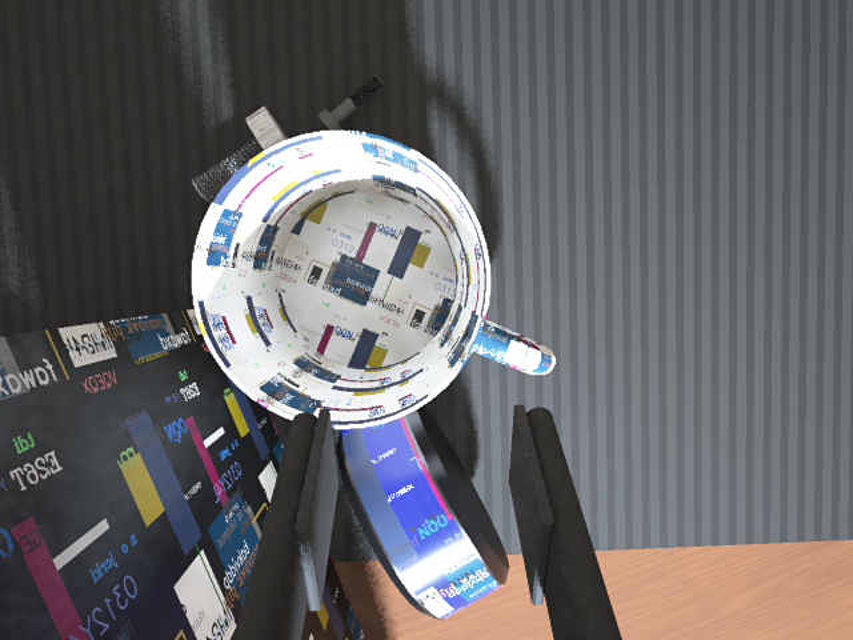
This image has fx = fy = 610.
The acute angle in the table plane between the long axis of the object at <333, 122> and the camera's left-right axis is 40 degrees.
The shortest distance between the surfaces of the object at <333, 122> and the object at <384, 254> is 0.026 m.
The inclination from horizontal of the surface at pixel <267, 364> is 89 degrees.
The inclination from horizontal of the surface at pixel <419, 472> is 29 degrees.
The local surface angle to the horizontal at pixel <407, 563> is 4 degrees.
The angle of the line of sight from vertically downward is 4 degrees.
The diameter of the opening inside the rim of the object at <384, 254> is 0.082 m.
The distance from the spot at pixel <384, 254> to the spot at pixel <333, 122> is 0.062 m.
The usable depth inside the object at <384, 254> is 0.104 m.
